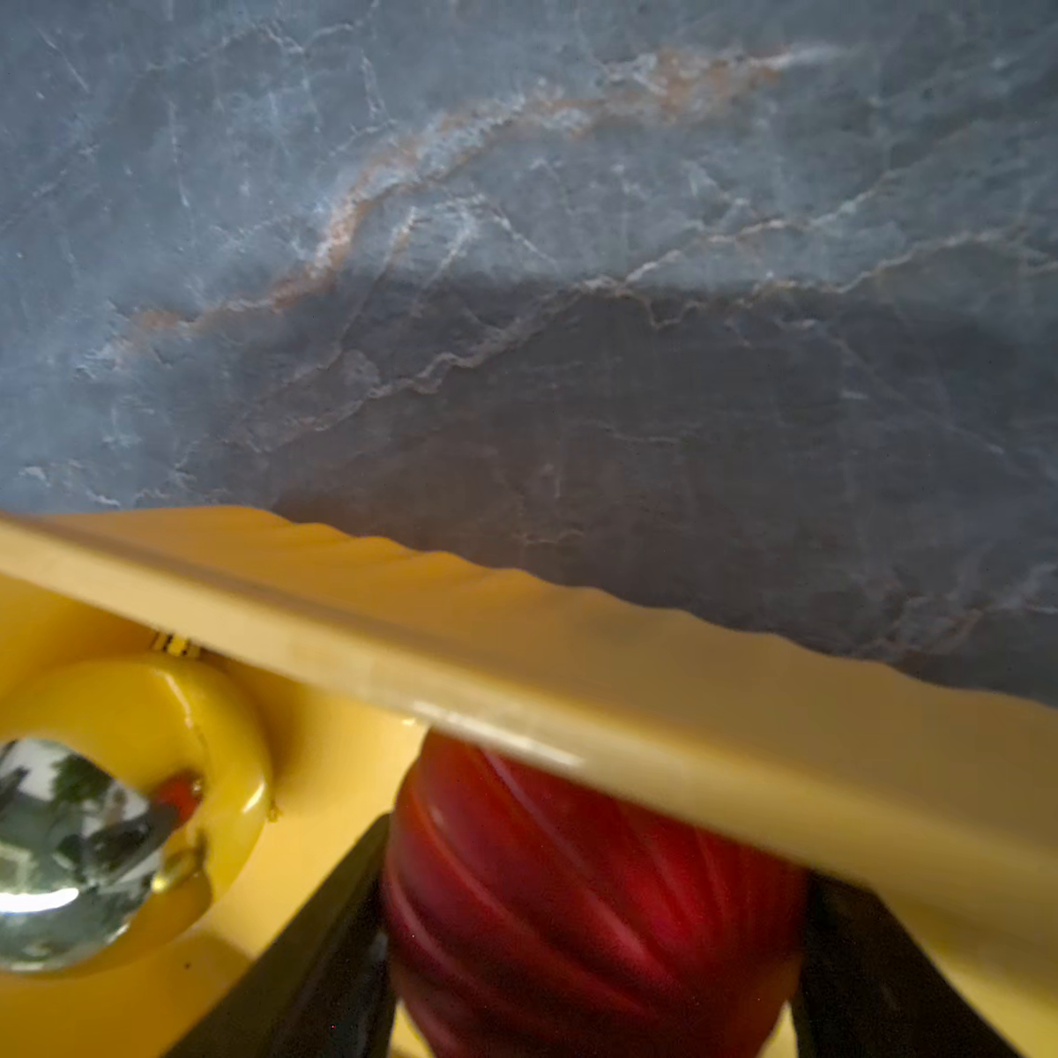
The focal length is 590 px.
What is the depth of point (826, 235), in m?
0.094
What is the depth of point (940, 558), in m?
0.094
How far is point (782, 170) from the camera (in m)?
0.095
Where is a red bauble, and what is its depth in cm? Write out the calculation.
Pixel: (592, 931)
Edges: (384, 876), (776, 1019)
Size in pixels = √((776 - 384)² + (1019 - 876)²) = 417 px
Physical size ≈ 4.7 cm
Depth = focal length × physical size / size in pixels = 590 × 4.7 / 417 = 6.6 cm
